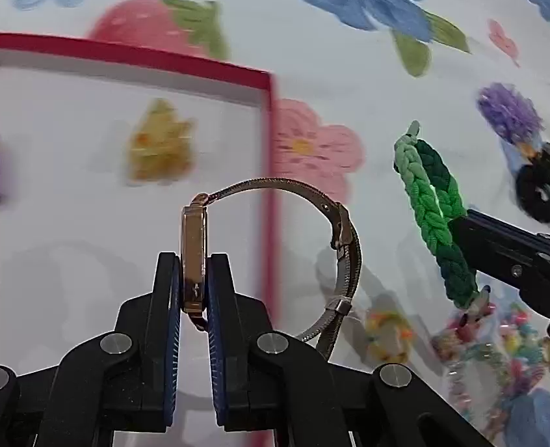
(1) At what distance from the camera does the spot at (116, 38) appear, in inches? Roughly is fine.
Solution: 10 inches
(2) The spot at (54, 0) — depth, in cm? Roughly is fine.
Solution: 25 centimeters
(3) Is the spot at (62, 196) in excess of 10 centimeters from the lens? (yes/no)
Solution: yes
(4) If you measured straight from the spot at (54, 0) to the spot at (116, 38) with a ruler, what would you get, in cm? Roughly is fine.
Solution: 7 centimeters
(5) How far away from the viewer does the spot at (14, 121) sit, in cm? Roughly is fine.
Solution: 20 centimeters
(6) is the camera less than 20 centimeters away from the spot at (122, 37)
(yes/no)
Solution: no
